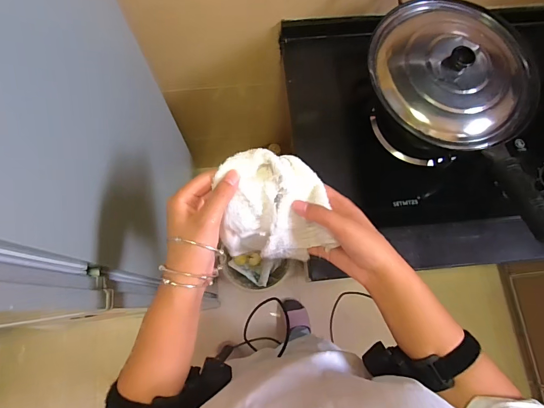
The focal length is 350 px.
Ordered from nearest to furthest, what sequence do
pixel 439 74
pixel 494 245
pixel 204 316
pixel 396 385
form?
1. pixel 396 385
2. pixel 439 74
3. pixel 494 245
4. pixel 204 316

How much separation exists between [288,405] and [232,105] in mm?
1198

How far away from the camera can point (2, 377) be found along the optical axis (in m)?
1.31

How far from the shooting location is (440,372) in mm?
351

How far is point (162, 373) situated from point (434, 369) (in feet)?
0.88

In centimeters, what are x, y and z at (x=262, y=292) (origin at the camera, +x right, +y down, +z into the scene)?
(-3.7, 33.9, 134.4)

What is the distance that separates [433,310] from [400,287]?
0.04 metres

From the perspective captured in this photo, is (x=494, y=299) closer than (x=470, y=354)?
No

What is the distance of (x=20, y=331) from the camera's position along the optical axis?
1339 mm

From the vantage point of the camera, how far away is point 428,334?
1.179 feet

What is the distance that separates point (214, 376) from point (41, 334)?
137.8 centimetres

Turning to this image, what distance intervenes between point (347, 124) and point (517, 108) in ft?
1.02

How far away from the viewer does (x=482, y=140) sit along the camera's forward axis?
605 millimetres

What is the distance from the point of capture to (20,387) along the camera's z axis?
4.404 ft

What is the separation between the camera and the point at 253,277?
3.825ft

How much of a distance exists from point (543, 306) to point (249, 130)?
1.21 m

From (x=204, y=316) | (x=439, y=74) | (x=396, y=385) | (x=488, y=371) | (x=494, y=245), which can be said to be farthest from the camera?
(x=204, y=316)

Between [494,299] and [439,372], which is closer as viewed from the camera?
[439,372]

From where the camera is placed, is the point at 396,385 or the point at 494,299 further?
the point at 494,299

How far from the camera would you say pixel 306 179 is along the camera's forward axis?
0.41 m

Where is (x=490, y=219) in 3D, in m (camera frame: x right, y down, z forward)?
(0.469, 0.034, 0.749)

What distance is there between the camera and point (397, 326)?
37.4 cm

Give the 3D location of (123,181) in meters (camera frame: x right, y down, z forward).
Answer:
(-0.201, -0.030, 0.475)
